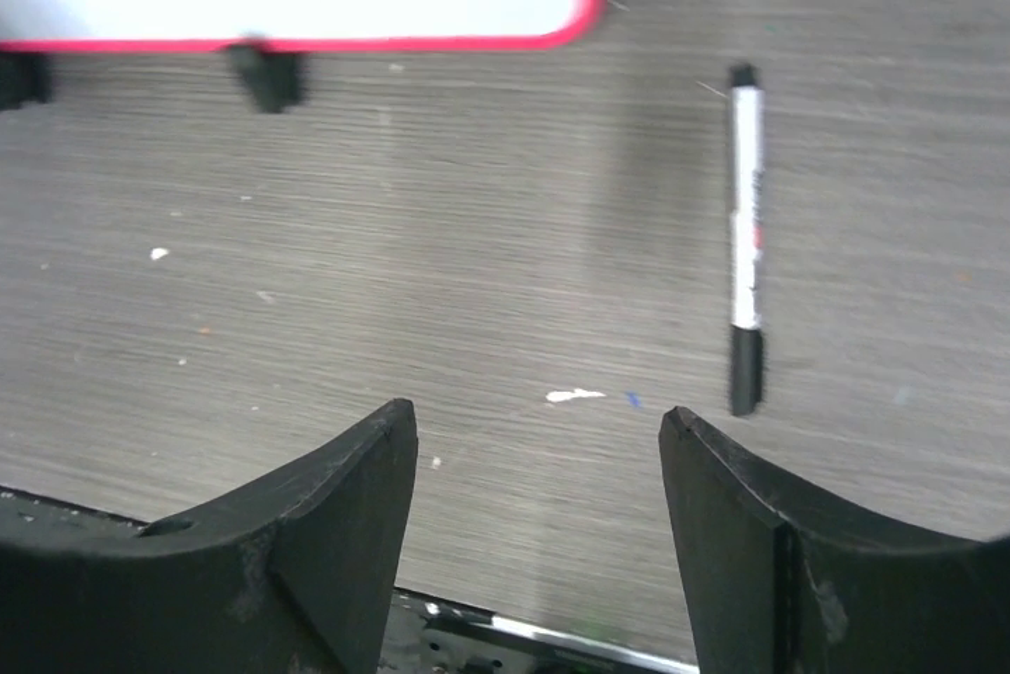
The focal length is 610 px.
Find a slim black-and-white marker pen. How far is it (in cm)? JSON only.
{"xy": [744, 76], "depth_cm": 22.5}
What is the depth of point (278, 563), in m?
0.075
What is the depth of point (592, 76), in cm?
24.0
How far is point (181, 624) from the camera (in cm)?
5.6
